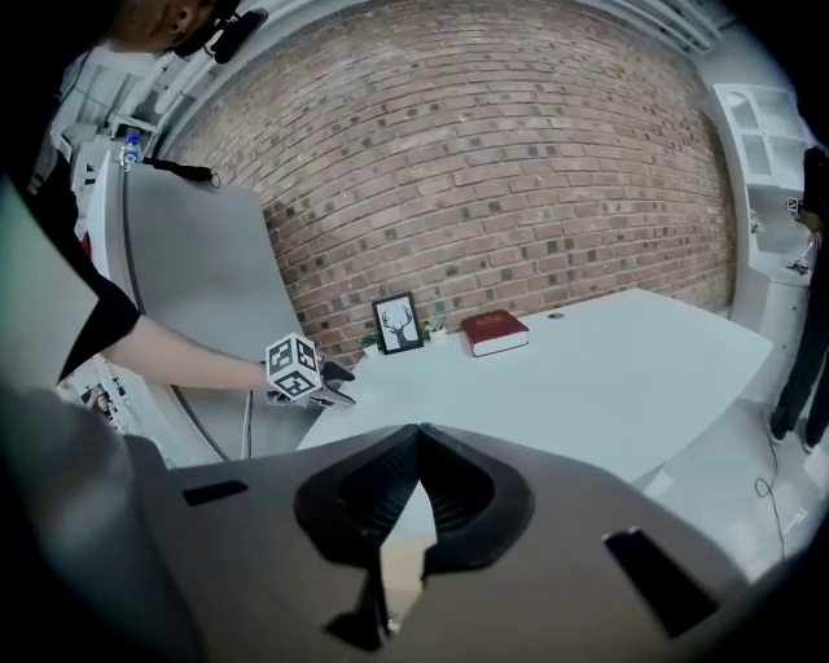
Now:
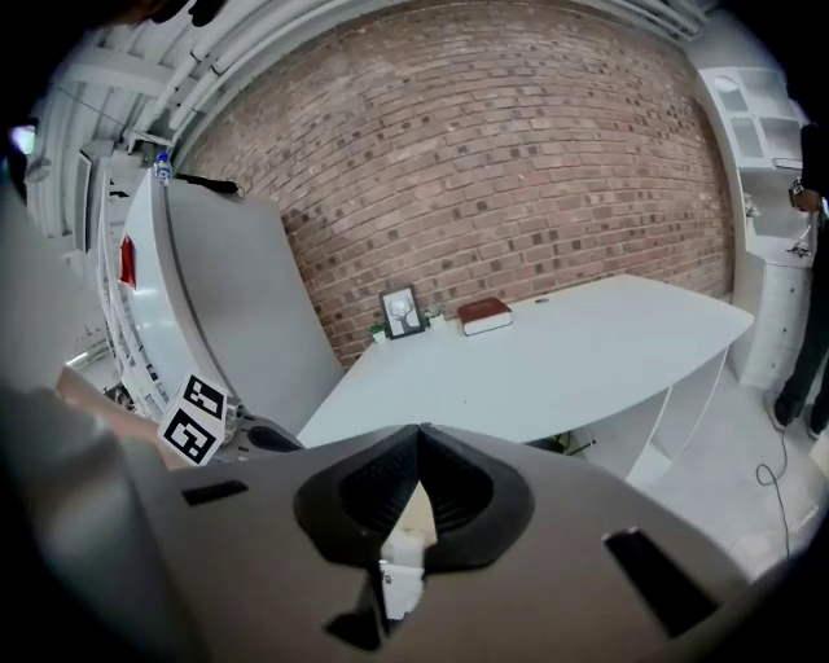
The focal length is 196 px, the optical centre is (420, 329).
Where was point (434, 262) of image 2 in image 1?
[438, 267]
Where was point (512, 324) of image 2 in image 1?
[528, 344]
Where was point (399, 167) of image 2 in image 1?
[402, 158]
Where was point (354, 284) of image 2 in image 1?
[343, 289]
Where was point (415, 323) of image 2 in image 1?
[412, 336]
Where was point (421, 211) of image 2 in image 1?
[425, 209]
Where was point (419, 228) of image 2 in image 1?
[421, 228]
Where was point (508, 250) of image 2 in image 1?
[521, 258]
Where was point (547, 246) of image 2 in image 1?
[561, 256]
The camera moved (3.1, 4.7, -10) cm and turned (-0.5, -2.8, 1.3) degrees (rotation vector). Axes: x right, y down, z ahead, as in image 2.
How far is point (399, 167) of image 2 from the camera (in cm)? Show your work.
Same point in image 1: (402, 158)
Lens distortion: too large to triangulate
Estimated depth: about 63.2 cm
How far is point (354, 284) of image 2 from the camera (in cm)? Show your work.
Same point in image 1: (343, 289)
Lens distortion: small
Corrected for the turn = (343, 289) rotated by (0.5, 2.8, -1.3) degrees = (353, 290)
Disparity in y = 290 - 284 = 6 px, too small to triangulate
Estimated depth: about 82.0 cm
